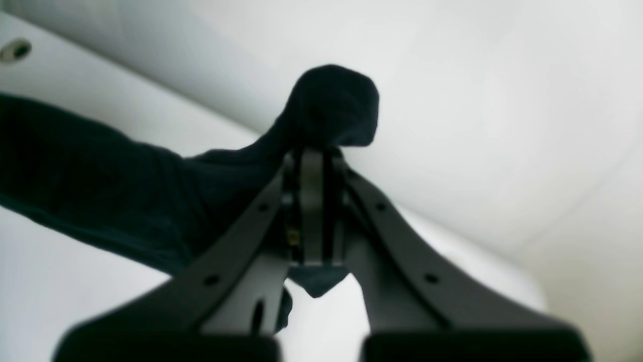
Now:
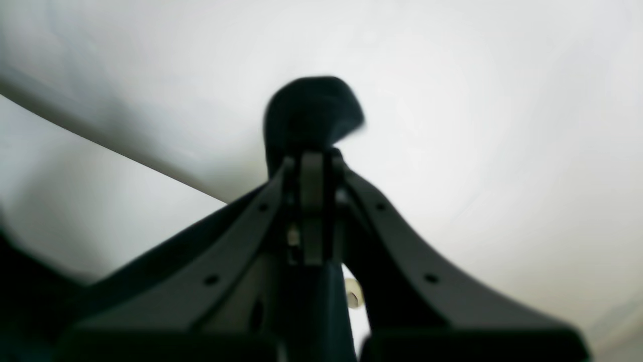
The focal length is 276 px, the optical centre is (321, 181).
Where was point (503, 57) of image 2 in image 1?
out of view
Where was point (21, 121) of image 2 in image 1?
[121, 80]
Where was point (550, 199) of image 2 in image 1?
out of view
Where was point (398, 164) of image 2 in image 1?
[527, 102]
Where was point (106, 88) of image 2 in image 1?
[191, 41]
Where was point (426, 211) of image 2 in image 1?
[558, 165]
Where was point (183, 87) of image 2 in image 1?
[266, 29]
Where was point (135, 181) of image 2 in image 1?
[223, 135]
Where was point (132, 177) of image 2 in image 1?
[221, 131]
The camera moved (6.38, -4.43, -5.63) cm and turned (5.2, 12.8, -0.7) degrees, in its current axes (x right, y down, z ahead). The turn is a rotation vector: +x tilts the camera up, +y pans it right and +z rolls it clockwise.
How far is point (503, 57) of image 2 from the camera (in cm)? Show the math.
In image 1: out of view, so can't triangulate
Estimated depth ~ 43.4 cm
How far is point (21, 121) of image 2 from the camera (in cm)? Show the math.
In image 1: (121, 80)
Lens distortion: too large to triangulate
Estimated depth ~ 49.8 cm
